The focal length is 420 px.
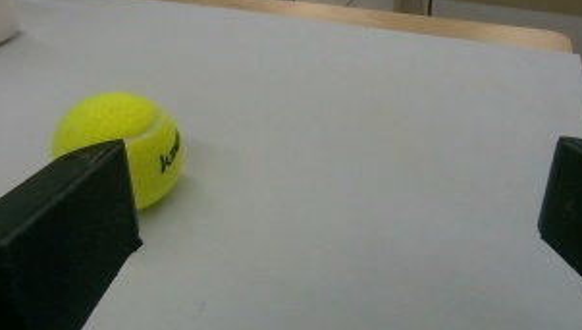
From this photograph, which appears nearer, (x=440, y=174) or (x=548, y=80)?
(x=440, y=174)

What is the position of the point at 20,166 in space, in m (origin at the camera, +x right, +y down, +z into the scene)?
(-0.182, 0.001, 0.288)

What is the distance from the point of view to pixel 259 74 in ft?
1.20

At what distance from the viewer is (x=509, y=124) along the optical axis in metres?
0.28

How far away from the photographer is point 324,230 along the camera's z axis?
0.23 metres

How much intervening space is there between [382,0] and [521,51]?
1.97 meters

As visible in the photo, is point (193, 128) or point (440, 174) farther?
point (193, 128)

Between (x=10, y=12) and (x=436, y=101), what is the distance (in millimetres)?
431

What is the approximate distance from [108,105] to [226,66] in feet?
0.57

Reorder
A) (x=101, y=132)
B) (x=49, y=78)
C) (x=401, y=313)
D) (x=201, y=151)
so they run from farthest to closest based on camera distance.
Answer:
(x=49, y=78), (x=201, y=151), (x=101, y=132), (x=401, y=313)

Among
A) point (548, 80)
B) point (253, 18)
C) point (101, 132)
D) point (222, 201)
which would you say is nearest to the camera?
point (101, 132)

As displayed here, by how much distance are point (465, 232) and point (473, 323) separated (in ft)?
0.17

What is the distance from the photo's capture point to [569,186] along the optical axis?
8.1 centimetres

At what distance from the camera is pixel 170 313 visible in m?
0.20

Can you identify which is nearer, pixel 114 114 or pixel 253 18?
pixel 114 114

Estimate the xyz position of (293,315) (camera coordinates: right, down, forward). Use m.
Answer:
(0.002, 0.068, 0.190)

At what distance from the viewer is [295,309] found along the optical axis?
0.19 m

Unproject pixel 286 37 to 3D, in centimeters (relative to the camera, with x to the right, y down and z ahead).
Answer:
(-0.4, -12.7, 41.9)

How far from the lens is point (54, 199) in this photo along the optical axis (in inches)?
2.68

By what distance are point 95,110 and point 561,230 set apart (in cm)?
20.8

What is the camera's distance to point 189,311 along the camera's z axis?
196 millimetres

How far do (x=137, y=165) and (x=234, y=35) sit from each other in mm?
254

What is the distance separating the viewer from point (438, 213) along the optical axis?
229 mm
